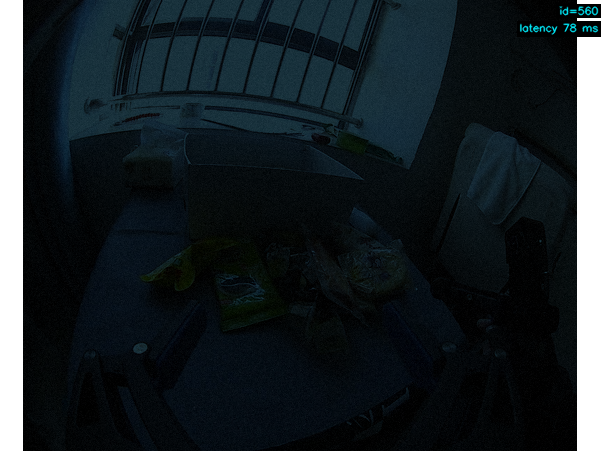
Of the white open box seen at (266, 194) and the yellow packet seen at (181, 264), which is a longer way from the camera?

The white open box.

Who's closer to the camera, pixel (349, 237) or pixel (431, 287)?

Pixel (431, 287).

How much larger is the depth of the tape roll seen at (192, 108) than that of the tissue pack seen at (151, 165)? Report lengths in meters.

0.238 metres.

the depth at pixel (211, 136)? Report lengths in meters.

0.386 metres.

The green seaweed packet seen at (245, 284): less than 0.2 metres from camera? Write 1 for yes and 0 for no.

0

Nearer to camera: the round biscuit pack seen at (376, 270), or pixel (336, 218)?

The round biscuit pack seen at (376, 270).

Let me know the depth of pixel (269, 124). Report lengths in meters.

0.635 metres.

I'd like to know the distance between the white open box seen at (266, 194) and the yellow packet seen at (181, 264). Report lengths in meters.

0.156 metres.

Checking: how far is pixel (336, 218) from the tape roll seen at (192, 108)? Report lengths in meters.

0.652 metres.

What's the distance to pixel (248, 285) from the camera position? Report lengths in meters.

0.244 metres.

